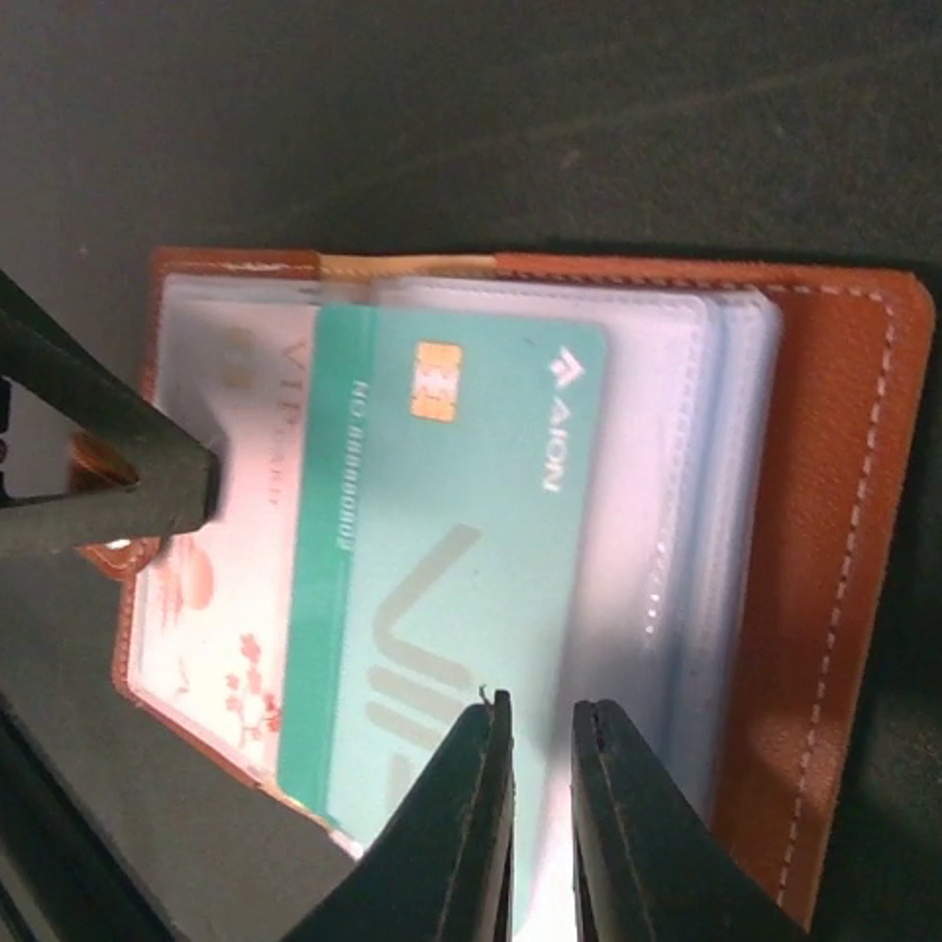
Operator: How much does the wrist need to advance for the fingertips to be even with the teal card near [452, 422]?
Robot: 0.032 m
Operator: how do i move the hand so it points straight at the teal card, left/right and up/down
Robot: left: 0.013 m / up: 0.030 m
